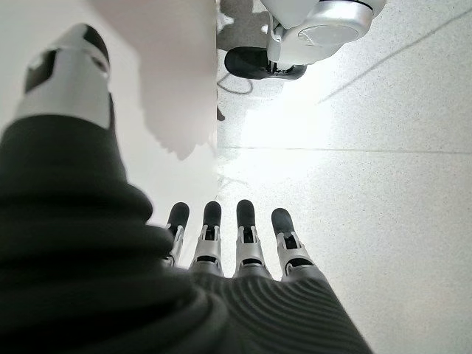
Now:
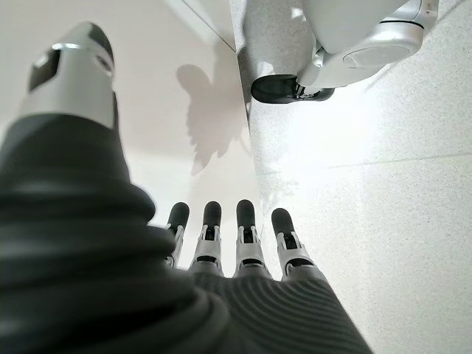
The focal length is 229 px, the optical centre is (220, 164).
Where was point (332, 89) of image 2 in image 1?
[305, 66]
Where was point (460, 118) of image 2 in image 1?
[405, 118]
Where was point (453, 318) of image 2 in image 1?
[372, 301]
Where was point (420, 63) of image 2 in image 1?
[381, 59]
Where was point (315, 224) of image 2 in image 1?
[265, 203]
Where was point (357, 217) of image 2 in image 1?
[304, 199]
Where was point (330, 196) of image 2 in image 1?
[284, 177]
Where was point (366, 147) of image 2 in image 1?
[322, 133]
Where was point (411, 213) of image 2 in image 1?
[351, 201]
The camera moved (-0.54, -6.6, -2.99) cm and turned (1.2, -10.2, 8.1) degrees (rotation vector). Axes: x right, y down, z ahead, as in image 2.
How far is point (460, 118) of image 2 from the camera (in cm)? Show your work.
Match in image 1: (405, 118)
Lens distortion: too large to triangulate
Estimated depth ≈ 50.2 cm
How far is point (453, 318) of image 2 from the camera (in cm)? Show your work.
Match in image 1: (372, 301)
Lens distortion: too large to triangulate
Estimated depth ≈ 60.0 cm
